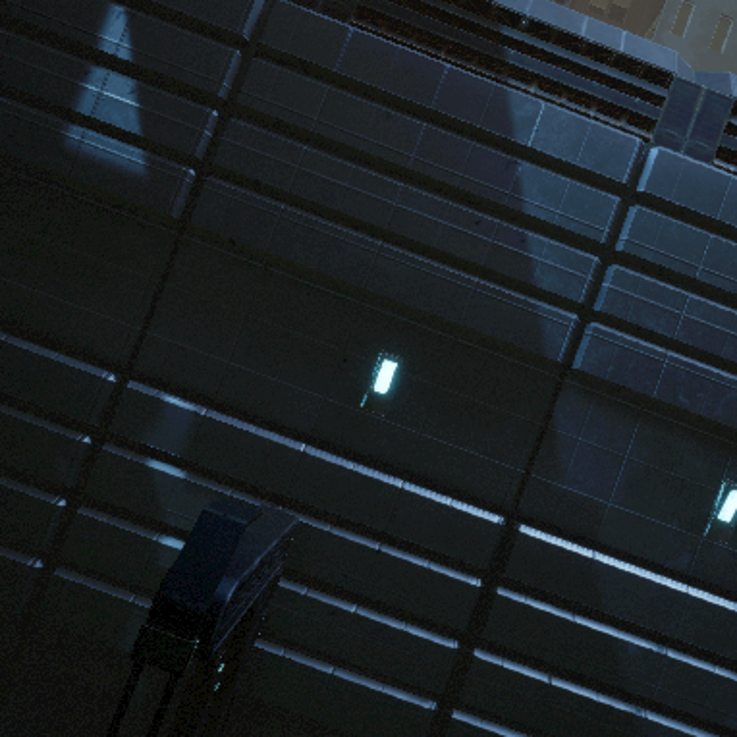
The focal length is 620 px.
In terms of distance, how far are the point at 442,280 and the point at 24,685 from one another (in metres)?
8.36

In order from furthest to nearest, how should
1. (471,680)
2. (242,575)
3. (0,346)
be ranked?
(0,346)
(471,680)
(242,575)

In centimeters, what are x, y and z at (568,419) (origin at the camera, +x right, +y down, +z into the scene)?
(300, 78, 896)

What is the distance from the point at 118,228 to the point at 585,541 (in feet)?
27.4

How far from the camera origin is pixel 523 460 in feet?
29.4

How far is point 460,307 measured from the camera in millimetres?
8953

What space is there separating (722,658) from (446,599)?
13.7ft

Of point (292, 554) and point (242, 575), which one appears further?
point (292, 554)

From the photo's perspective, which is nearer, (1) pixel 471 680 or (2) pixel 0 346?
(1) pixel 471 680

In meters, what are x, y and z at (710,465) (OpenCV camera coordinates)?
(5.16, 1.47, 8.80)

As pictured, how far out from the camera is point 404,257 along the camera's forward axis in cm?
906

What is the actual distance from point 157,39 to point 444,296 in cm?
555

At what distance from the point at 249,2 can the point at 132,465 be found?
271 inches

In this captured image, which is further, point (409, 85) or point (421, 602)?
point (409, 85)

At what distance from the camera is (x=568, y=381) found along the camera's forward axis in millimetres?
9008

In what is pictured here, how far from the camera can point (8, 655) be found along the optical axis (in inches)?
358

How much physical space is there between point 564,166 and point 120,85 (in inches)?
257

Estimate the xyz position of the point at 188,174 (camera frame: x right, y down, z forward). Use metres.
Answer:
(-2.55, -2.76, 9.31)

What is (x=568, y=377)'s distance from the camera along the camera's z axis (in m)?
9.01

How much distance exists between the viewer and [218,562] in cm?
452

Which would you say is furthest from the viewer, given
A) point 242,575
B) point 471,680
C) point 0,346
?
point 0,346

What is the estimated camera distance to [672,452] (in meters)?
8.84

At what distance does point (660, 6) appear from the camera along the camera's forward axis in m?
23.1
